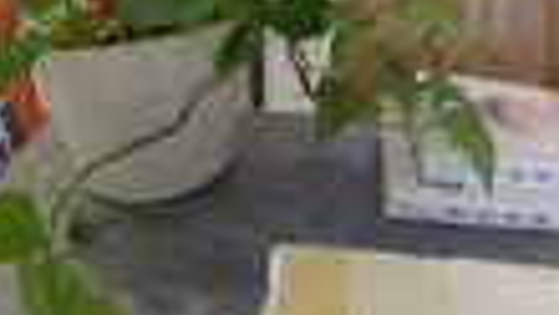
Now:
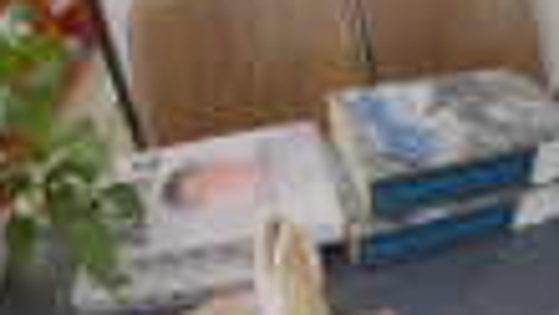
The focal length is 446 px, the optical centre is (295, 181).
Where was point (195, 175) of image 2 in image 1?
[510, 108]
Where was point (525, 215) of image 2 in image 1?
out of view
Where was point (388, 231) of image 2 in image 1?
out of view
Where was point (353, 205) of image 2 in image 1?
out of view
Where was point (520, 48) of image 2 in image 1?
out of view
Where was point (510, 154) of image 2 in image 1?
out of view
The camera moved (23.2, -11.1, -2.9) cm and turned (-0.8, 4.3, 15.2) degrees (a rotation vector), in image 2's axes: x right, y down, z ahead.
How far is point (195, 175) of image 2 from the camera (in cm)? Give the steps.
Match in image 1: (510, 108)
Lens distortion: too large to triangulate
Depth by eye ≈ 40.4 cm
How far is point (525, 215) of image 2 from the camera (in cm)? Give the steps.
Match in image 1: out of view, so can't triangulate
Depth by eye ≈ 35.2 cm
